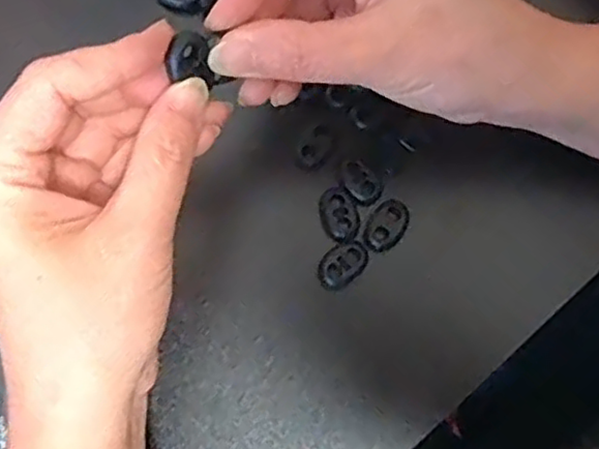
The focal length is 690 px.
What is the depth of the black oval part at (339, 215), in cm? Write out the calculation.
Opposite edges: (338, 187), (338, 243)
True span ~ 2.3 cm
Apparent span = 243 - 187 = 56 px
Depth = focal length * true span / apparent span = 690 * 2.3 / 56 = 28.3 cm
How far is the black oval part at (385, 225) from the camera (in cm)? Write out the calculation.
Opposite edges: (404, 203), (368, 249)
True span ~ 2.5 cm
Apparent span = sqrt((404 - 368)**2 + (249 - 203)**2) = 58 px
Depth = focal length * true span / apparent span = 690 * 2.5 / 58 = 29.7 cm
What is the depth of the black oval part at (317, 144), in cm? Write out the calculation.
Opposite edges: (315, 126), (315, 169)
True span ~ 1.9 cm
Apparent span = 169 - 126 = 43 px
Depth = focal length * true span / apparent span = 690 * 1.9 / 43 = 30.5 cm
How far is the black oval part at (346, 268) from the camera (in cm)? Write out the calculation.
Opposite edges: (320, 284), (365, 247)
True span ~ 2.4 cm
Apparent span = sqrt((365 - 320)**2 + (284 - 247)**2) = 58 px
Depth = focal length * true span / apparent span = 690 * 2.4 / 58 = 28.6 cm
